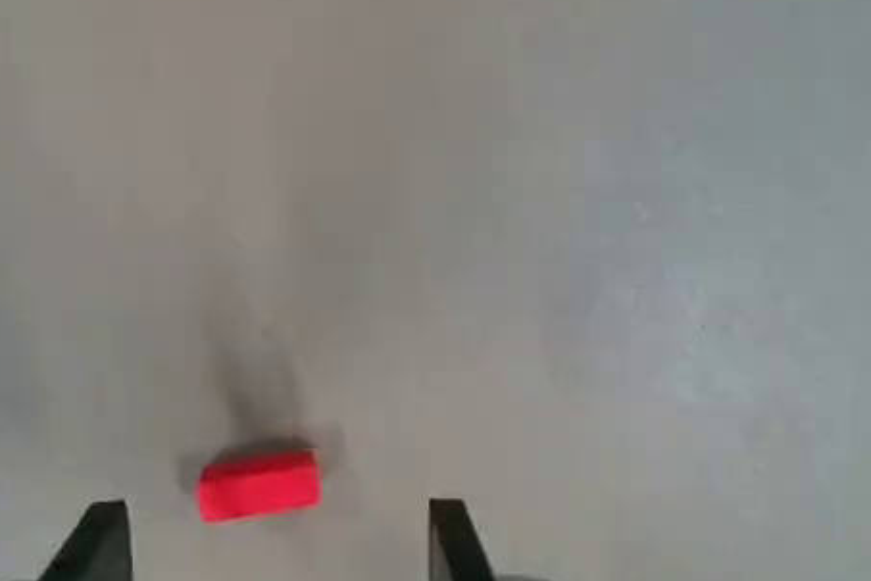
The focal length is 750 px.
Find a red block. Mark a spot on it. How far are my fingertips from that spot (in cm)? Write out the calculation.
Where the fingertips would meet: at (284, 528), depth ≈ 15.6 cm
Red block: at (273, 483), depth ≈ 19.3 cm
Forward = object depth - fingertip depth = 19.3 - 15.6 = 3.7 cm
Right of the fingertips ≈ -0.5 cm
Down from the fingertips ≈ 0.2 cm
Distance = √(forward² + right² + down²) = √(3.7² + (-0.5)² + 0.2²) = 3.7 cm
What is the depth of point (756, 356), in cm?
20.2
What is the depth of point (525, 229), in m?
0.198
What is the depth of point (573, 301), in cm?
20.0
